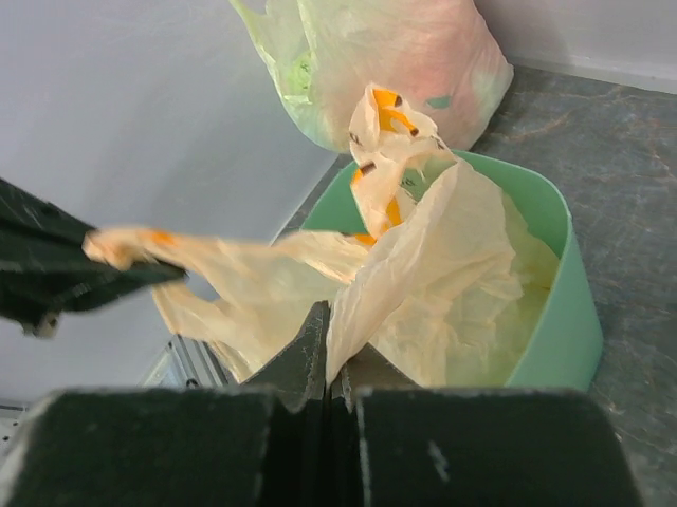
pixel [636, 258] camera depth	42.9cm
camera range to pixel [476, 21]	52.4cm
pixel [465, 80] observed depth	52.4cm
camera range to pixel [180, 228]	77.5cm
pixel [213, 102] range from camera	69.8cm
nearer item, pixel [323, 156] vs pixel [46, 176]	pixel [46, 176]
est. distance pixel [213, 102] to pixel [636, 258]	64.4cm
Euclidean distance pixel [46, 176] to pixel [180, 228]	22.5cm
